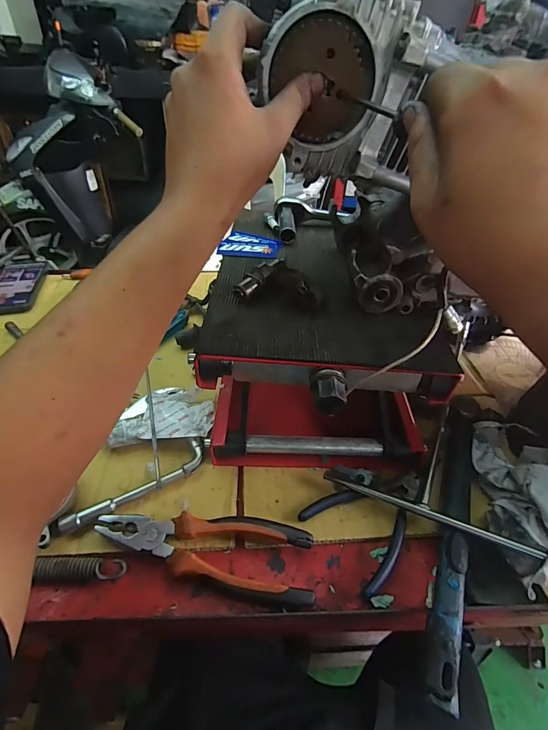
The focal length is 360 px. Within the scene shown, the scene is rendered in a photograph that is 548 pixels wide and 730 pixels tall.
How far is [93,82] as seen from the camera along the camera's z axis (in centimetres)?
142.2

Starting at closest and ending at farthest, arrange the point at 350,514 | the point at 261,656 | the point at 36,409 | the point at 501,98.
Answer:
the point at 501,98 → the point at 36,409 → the point at 350,514 → the point at 261,656

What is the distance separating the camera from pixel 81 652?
767 millimetres

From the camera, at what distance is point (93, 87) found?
1.428 m

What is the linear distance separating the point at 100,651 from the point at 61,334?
2.842 feet

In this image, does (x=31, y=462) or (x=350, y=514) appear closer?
(x=31, y=462)

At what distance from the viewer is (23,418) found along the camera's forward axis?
202 millimetres

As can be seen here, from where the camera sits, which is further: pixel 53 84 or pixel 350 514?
pixel 53 84

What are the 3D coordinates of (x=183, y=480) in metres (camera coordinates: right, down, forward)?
(-0.096, 0.123, 0.385)

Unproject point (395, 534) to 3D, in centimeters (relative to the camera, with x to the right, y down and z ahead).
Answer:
(11.5, 16.0, 34.1)

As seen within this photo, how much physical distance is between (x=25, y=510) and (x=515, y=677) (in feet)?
3.589

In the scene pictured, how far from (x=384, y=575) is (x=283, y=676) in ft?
1.230

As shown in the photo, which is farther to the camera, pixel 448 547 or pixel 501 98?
pixel 448 547

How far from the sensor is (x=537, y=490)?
1.084 feet

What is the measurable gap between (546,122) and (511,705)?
1.113 metres

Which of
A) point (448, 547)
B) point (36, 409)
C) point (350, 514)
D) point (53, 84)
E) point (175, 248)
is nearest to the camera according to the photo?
point (36, 409)

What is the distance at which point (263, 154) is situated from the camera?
0.250m

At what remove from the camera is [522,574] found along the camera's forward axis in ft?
1.031

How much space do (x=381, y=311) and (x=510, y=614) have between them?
289 millimetres

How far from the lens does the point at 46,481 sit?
21.3cm

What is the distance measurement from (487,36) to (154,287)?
290mm

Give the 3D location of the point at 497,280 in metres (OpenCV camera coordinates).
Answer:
(0.102, -0.038, 0.164)

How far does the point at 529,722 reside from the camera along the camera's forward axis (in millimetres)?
755
